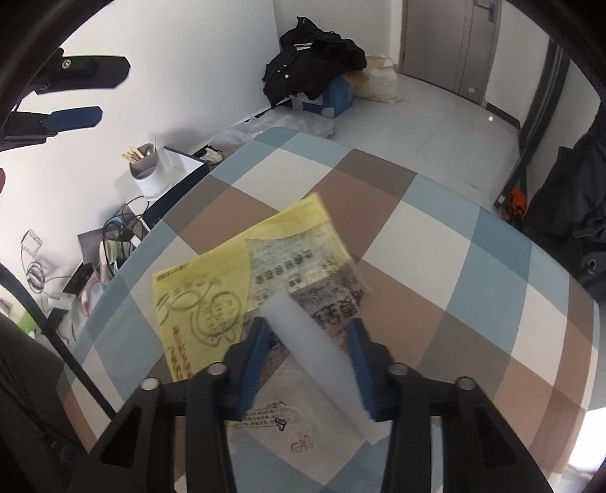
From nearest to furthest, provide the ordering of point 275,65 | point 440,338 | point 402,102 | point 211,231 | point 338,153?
point 440,338
point 211,231
point 338,153
point 275,65
point 402,102

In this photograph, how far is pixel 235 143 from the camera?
778 millimetres

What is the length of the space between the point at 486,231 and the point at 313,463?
0.203 meters

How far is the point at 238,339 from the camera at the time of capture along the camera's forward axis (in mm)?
122

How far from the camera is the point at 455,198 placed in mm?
165

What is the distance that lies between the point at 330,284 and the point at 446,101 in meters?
1.940

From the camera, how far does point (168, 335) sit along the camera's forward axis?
4.78 inches

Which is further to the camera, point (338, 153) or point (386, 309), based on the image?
point (338, 153)

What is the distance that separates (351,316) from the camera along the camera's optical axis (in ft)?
0.422

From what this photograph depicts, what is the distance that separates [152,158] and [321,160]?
0.678m

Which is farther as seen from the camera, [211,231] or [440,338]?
[211,231]

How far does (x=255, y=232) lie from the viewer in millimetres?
149

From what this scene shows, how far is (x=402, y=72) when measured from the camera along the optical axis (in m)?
1.518

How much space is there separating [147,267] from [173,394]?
13.2 centimetres

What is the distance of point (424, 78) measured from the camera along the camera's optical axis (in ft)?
4.729

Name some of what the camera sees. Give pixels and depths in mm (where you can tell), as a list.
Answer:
- printed clear wrapper (303, 266)
- checked table (436, 235): 151 mm
- yellow leaflet (211, 288): 136 mm
- black coat (314, 61)
- dark box (177, 178)
- white foam strip (317, 360): 107 mm

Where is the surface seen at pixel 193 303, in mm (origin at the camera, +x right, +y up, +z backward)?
(-71, -24, -131)

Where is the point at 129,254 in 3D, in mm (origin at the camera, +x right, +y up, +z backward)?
(-555, 29, -571)
